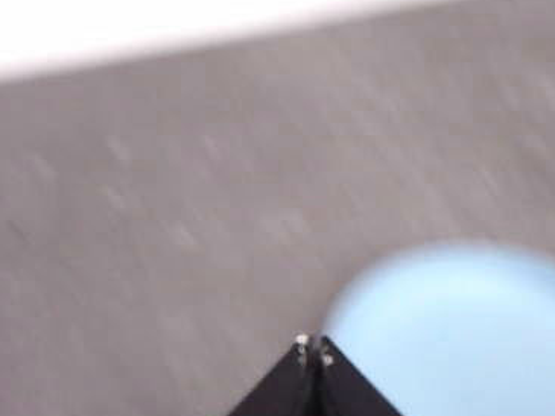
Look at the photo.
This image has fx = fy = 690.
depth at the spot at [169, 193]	0.569m
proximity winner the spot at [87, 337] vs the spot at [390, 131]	the spot at [87, 337]
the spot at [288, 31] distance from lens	0.809m
